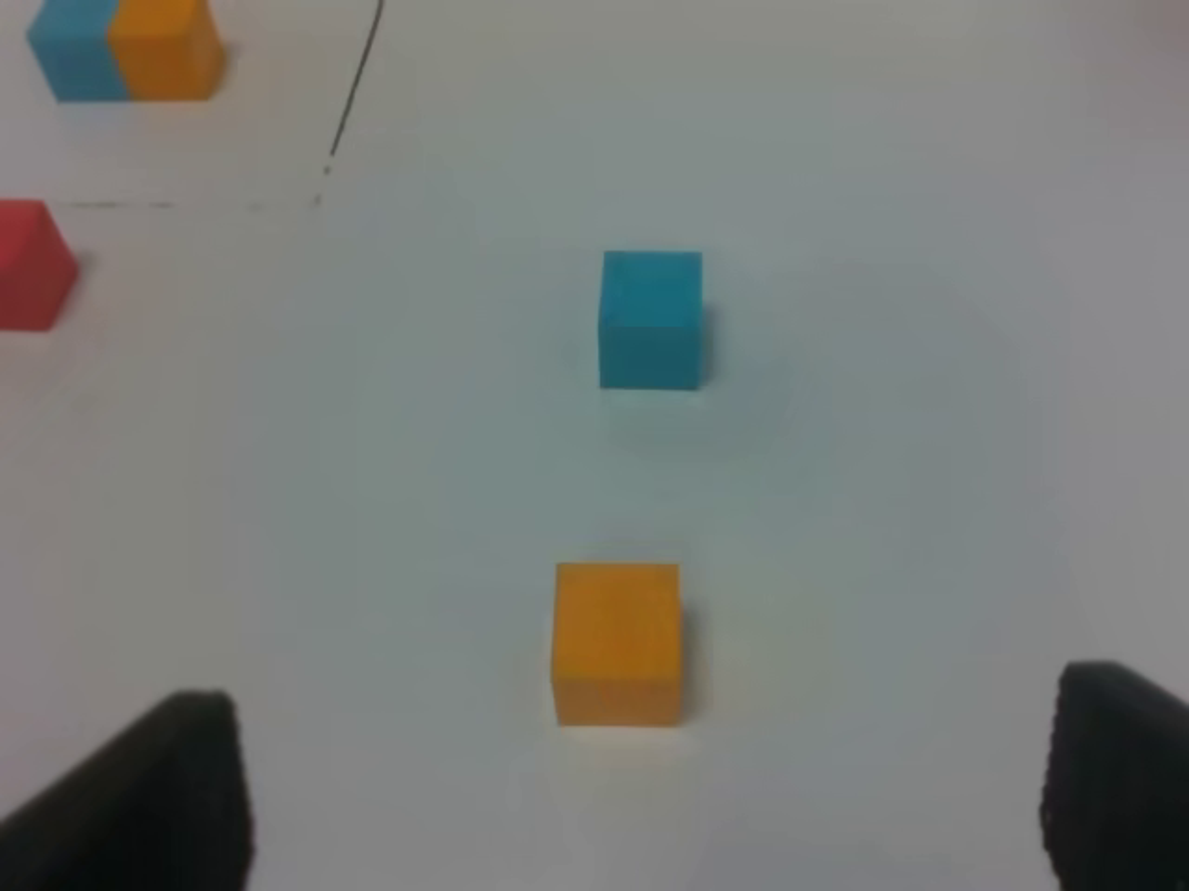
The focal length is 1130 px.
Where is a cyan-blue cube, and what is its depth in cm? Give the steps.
Location: (651, 322)
Edge pixels: (652, 251), (652, 388)
Span in pixels = 388 - 251 = 137 px
True span ≈ 4.9 cm
Distance = focal length × true span / span in pixels = 1130 × 4.9 / 137 = 40.4 cm
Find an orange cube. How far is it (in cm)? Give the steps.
Location: (617, 641)
Edge pixels: (617, 563), (617, 724)
Span in pixels = 724 - 563 = 161 px
True span ≈ 4.7 cm
Distance = focal length × true span / span in pixels = 1130 × 4.7 / 161 = 33.0 cm
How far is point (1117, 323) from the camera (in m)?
0.438
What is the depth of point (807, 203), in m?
0.477
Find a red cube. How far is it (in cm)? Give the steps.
Location: (34, 266)
Edge pixels: (39, 201), (39, 331)
Span in pixels = 331 - 201 = 130 px
True span ≈ 4.7 cm
Distance = focal length × true span / span in pixels = 1130 × 4.7 / 130 = 40.9 cm
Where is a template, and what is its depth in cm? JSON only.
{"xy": [130, 45], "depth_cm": 48.2}
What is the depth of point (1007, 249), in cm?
46.1
